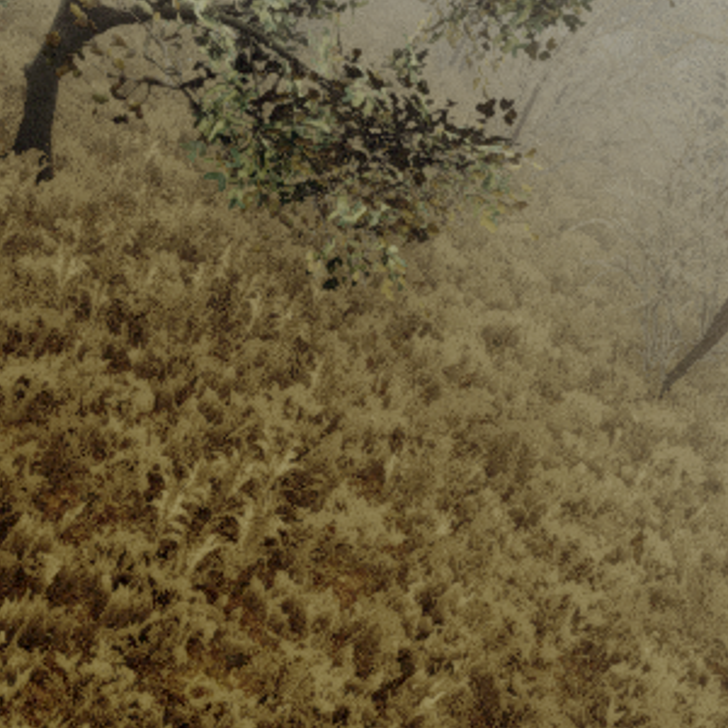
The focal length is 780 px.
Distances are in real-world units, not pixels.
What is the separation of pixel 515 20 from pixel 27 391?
5.56 m

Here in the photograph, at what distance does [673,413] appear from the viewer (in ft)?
29.6

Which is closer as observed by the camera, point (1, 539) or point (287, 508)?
point (1, 539)

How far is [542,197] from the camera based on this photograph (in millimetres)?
14598

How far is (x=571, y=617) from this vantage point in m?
6.65

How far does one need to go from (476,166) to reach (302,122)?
1.75m

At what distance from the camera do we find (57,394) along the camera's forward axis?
19.8ft

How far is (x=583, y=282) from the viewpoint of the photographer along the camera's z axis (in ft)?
39.7

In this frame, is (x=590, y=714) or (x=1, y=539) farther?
(x=590, y=714)

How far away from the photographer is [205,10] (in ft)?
23.6

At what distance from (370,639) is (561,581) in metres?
1.84

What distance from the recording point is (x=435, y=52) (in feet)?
64.7

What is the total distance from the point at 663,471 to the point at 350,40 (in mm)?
12983

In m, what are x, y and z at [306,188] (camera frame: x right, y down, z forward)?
(-0.54, -1.71, 7.22)

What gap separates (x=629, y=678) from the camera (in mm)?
6400

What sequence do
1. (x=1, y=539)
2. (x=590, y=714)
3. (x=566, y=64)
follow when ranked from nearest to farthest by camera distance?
(x=1, y=539), (x=590, y=714), (x=566, y=64)

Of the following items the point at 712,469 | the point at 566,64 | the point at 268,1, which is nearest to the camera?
the point at 268,1

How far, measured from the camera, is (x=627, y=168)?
18.3 m

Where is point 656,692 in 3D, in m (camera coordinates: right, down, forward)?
(2.14, 2.32, 6.18)

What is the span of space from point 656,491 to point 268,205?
5022 mm

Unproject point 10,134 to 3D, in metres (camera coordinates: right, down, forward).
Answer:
(-4.14, -2.72, 8.78)

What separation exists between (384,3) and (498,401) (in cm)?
1826

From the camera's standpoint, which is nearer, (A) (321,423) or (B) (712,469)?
(A) (321,423)
